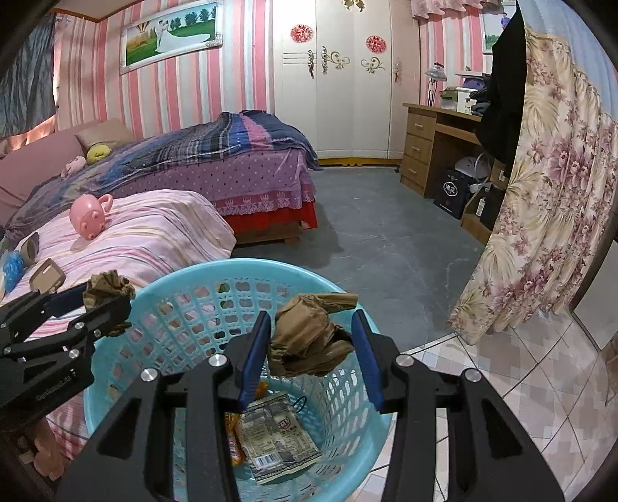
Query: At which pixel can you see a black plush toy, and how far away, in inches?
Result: There isn't a black plush toy in this view.
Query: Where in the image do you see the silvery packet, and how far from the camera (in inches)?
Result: (274, 436), 10.0 inches
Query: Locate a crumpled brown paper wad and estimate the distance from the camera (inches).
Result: (309, 342), 4.2 inches
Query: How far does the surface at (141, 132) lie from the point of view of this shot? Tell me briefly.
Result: The surface at (141, 132) sits 82.3 inches from the camera.
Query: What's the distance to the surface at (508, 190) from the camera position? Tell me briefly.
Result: The camera sees the surface at (508, 190) at a depth of 15.8 inches.
